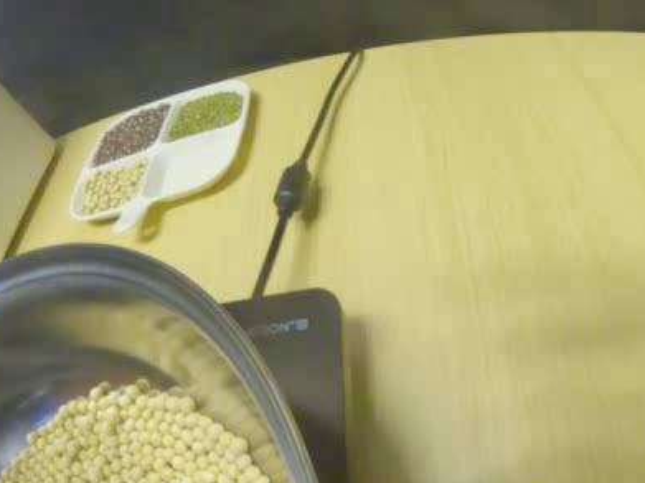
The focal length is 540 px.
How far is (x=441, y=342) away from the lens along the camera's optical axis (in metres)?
0.264

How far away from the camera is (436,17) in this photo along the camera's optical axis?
45.2cm

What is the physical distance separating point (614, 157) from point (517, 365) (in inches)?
7.47

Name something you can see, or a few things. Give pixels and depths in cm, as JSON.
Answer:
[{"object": "pot", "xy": [4, 370], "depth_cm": 21.3}, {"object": "cooktop", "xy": [307, 361], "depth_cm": 21.3}]

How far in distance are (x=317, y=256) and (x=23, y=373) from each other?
185mm

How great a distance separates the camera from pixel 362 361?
10.61 inches

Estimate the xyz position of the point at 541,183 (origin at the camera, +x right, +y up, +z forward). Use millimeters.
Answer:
(138, 48, 321)

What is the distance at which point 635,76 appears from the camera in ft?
1.255

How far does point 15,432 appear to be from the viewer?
0.222m

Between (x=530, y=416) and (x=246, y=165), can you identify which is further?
(x=246, y=165)

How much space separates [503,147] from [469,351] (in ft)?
0.584

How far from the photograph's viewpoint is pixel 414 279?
29.5cm

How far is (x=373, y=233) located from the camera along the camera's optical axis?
0.327 meters

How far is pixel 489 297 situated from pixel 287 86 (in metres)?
0.305

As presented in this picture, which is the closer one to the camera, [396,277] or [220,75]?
[396,277]

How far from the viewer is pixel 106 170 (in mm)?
433

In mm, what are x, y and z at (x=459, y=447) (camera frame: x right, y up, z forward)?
(63, -108, 223)

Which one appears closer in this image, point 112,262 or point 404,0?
point 112,262
